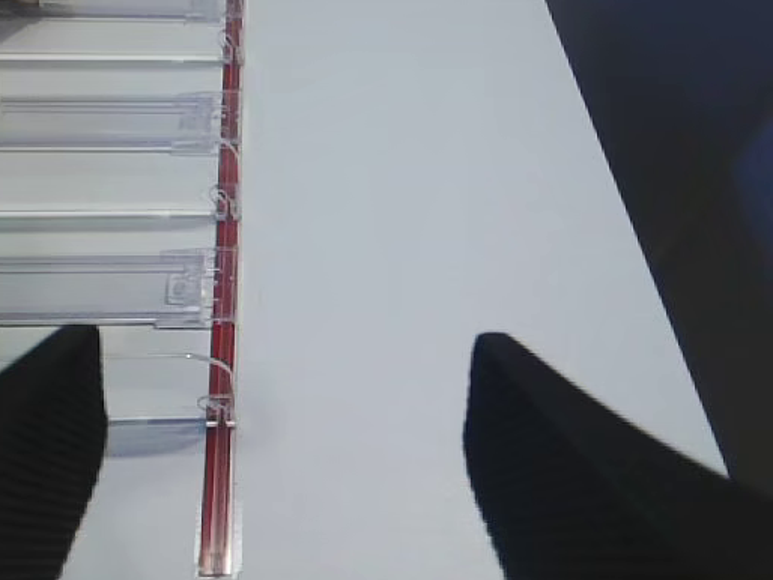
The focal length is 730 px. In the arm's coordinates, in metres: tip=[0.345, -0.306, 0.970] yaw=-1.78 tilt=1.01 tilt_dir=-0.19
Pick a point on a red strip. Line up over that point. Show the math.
Red strip: at (223, 329)
Spot straight below the gripper: (304, 545)
Error right in the picture ≈ -0.030 m
Error up in the picture ≈ 0.074 m
Picture right, in the arm's axes = (cos(yaw), sin(yaw)) = (cos(-1.78), sin(-1.78)) = (-0.208, -0.978)
Picture up, in the arm's axes = (-sin(yaw), cos(yaw)) = (0.978, -0.208)
Move = error right · picture right + error up · picture up = -0.030 · (-0.208, -0.978) + 0.074 · (0.978, -0.208) = (0.079, 0.014) m
New position = tip + move = (0.345, -0.306) + (0.079, 0.014) = (0.424, -0.292) m
Length of the move = √(0.079² + 0.014²) = 0.080 m
Lined up already (within 0.02 m)? 0.080 ≥ 0.02, so no
